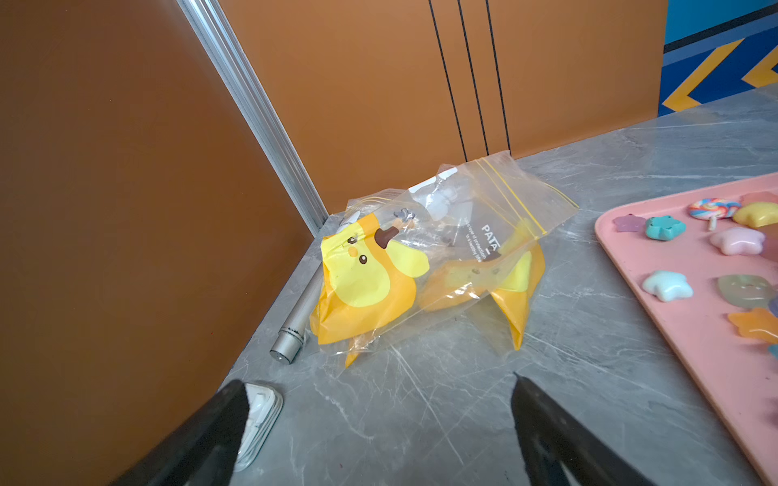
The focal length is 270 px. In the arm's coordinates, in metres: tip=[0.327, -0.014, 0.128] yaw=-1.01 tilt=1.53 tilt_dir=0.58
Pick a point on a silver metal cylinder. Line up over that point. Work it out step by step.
Silver metal cylinder: pixel (294, 324)
Going straight down, the gripper lands: below the picture
Error right in the picture ≈ -0.133 m
Error up in the picture ≈ 0.157 m
Picture right, in the arm's axes = (cos(yaw), sin(yaw)) = (cos(-1.01), sin(-1.01)) = (0.532, -0.847)
Picture up, in the arm's axes = (-sin(yaw), cos(yaw)) = (0.847, 0.532)
Move = error right * picture right + error up * picture up = -0.133 * (0.532, -0.847) + 0.157 * (0.847, 0.532) = (0.062, 0.196) m
Goal = tip + move = (0.327, -0.014) + (0.062, 0.196) = (0.389, 0.182) m
Length of the move = sqrt(0.062^2 + 0.196^2) = 0.206 m
Lined up before the move (within 0.02 m)? 0.206 >= 0.02, so no
